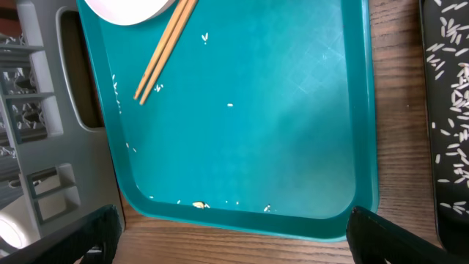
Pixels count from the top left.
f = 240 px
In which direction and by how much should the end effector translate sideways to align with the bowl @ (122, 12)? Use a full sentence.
The side-to-side move that centers the gripper on the bowl is 12.2 centimeters to the left.
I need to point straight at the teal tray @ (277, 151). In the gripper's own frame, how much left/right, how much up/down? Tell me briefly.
Go 4.1 centimeters to the right and 3.9 centimeters down.
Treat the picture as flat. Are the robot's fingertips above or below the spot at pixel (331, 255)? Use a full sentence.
The robot's fingertips appear above the spot at pixel (331, 255) in the picture.
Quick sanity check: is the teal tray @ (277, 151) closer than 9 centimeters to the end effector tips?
nope
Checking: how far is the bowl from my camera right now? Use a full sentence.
The distance from the camera to the bowl is 25.8 centimeters.
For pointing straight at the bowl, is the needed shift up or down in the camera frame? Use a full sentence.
To be aimed dead at the bowl, I should move in my camera view up.
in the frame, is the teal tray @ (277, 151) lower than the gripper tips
Nope.
